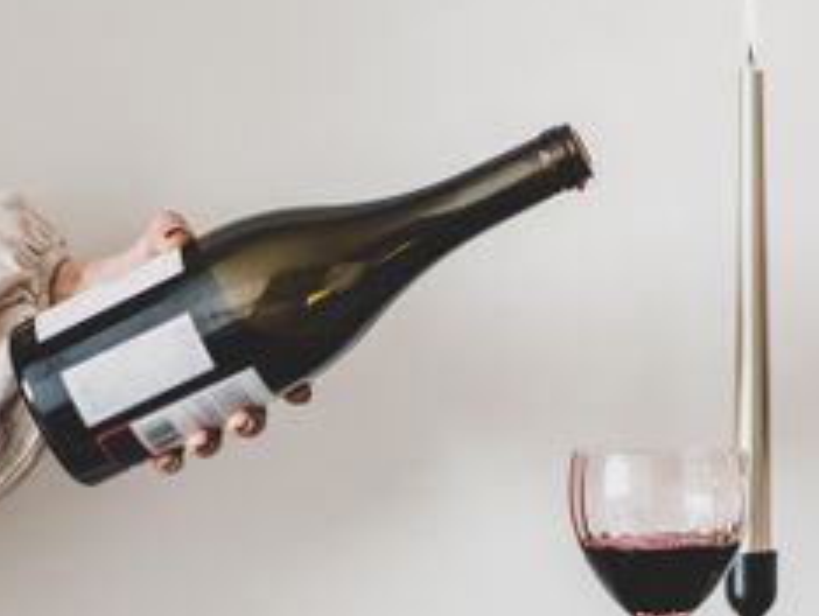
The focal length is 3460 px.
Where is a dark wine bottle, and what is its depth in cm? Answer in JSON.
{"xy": [250, 309], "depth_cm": 183.1}
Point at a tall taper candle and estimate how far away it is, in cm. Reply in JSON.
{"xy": [750, 372], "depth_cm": 185.0}
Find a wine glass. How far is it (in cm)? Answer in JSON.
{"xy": [656, 544], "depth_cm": 175.6}
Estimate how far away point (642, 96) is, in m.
2.02
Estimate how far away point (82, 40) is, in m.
2.03
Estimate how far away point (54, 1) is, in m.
2.02
